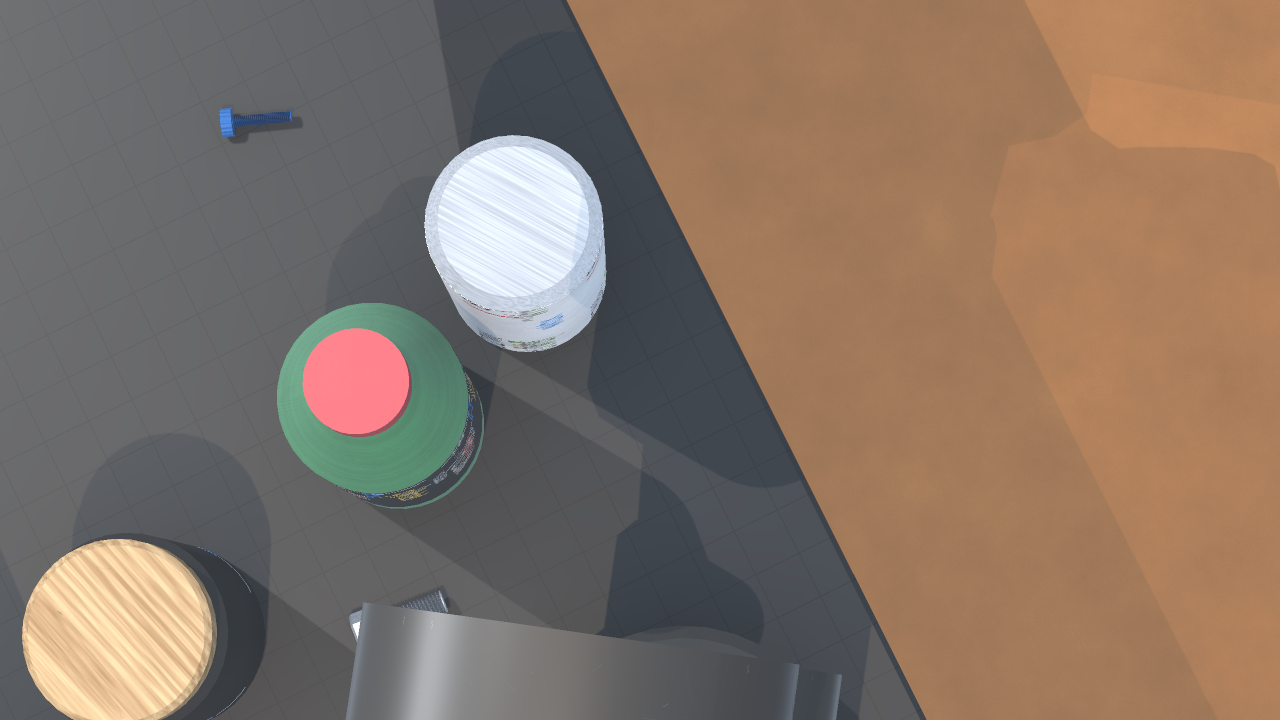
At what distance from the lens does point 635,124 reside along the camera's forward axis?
179.5 centimetres

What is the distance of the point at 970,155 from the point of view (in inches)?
70.62

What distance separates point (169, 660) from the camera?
0.935 m

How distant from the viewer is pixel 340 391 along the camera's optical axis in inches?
35.07

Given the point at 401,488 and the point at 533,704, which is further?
the point at 401,488

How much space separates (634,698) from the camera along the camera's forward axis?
536 mm

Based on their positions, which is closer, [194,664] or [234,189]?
[194,664]

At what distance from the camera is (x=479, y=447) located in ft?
3.465

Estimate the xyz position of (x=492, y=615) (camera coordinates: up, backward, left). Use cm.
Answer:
(-8.6, -105.9, 4.9)

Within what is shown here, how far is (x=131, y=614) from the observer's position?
93.6cm

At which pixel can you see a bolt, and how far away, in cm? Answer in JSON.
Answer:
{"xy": [249, 120], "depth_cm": 106.8}

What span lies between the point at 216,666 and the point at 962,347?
89.2cm

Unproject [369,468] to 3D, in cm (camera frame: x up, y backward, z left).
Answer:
(-3.2, -92.9, 7.9)

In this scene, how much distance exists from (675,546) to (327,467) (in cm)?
16.7

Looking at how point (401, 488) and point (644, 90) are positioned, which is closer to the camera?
point (401, 488)

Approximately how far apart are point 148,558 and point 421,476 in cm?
8.4

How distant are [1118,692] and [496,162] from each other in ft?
3.010

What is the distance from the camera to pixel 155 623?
93.6cm

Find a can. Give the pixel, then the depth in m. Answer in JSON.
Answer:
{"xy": [518, 241], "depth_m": 0.936}
